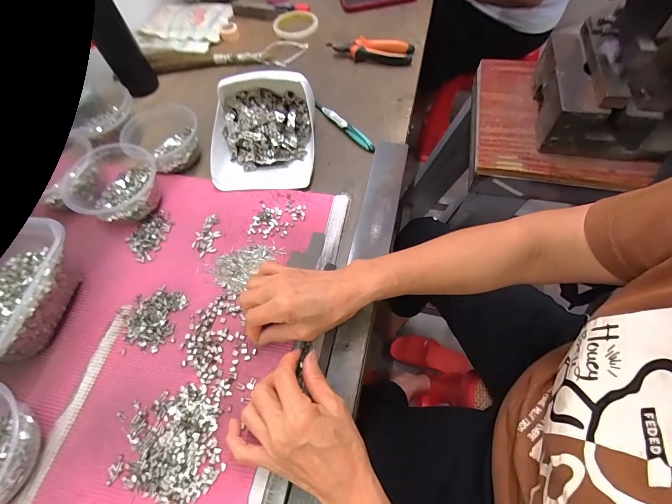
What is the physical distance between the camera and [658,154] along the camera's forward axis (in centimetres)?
49.1

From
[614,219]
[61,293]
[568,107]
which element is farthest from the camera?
[568,107]

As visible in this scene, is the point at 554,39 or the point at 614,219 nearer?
the point at 614,219

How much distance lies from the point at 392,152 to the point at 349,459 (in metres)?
0.400

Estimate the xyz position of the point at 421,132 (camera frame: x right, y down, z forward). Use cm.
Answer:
(41.5, -57.8, 159.1)

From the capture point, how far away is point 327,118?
559 mm

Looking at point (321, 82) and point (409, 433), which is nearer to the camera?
point (409, 433)

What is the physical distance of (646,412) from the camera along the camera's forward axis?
0.227m

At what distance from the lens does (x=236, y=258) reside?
0.427 metres

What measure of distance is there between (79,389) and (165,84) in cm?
56.9

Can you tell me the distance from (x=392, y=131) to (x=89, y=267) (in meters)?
0.479

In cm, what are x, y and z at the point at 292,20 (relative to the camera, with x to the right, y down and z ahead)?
(-9.6, -51.6, 73.4)

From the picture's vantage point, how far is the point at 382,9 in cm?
72.1

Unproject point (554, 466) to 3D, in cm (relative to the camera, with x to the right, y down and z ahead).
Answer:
(17.4, 17.1, 26.3)

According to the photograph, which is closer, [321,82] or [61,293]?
[61,293]

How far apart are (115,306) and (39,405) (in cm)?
12.0

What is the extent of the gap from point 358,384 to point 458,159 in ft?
2.385

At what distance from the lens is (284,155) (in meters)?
0.500

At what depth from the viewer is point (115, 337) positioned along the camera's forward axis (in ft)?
1.266

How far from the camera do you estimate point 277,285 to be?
13.01 inches

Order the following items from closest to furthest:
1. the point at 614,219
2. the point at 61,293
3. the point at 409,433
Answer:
the point at 614,219, the point at 61,293, the point at 409,433

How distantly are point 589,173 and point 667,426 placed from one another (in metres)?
0.418

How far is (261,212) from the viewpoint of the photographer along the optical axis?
0.459m
